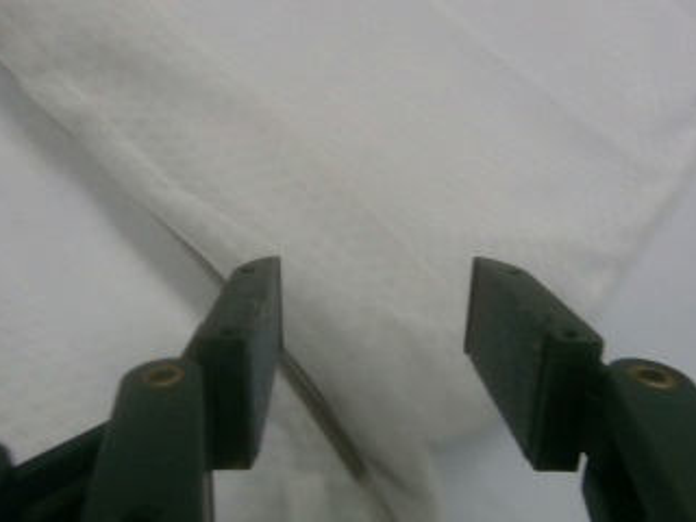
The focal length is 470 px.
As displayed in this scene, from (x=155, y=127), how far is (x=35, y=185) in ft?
0.16

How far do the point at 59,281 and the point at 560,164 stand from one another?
214 millimetres

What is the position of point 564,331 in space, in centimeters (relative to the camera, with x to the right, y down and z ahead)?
(3.3, 1.1, 7.4)

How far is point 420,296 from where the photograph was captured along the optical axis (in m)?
0.18

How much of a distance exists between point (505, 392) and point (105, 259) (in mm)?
136

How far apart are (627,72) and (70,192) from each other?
279 mm

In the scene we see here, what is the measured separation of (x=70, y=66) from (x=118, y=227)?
2.95 inches

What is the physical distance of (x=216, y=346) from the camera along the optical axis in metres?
0.07

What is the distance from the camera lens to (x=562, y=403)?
0.242 ft

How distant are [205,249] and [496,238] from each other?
11.8 cm

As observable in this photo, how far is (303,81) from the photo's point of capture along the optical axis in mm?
211

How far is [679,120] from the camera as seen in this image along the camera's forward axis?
253mm

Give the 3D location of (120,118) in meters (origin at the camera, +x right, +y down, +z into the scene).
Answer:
(-0.089, -0.056, 0.182)

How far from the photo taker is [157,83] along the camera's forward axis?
192 mm

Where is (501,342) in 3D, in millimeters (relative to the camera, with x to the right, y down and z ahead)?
(29, 15, 89)

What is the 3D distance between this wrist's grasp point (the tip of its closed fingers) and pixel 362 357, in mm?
58

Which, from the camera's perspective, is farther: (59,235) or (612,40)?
(612,40)

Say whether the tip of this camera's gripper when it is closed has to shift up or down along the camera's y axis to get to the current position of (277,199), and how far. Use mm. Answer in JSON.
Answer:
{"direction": "up", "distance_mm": 31}

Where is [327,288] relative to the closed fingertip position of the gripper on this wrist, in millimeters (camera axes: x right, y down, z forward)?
(-13, 3, 61)

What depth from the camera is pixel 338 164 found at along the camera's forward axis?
197mm

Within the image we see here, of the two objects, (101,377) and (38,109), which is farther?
(38,109)

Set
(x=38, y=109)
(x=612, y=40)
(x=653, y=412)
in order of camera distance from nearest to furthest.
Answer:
(x=653, y=412), (x=38, y=109), (x=612, y=40)

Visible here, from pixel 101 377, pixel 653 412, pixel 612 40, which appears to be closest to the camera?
pixel 653 412

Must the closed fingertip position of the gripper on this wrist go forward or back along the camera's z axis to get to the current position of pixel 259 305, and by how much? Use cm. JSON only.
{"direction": "back", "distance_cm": 2.7}

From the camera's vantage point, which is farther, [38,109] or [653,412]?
[38,109]

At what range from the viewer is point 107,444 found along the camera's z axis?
0.179 feet

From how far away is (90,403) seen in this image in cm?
14.0
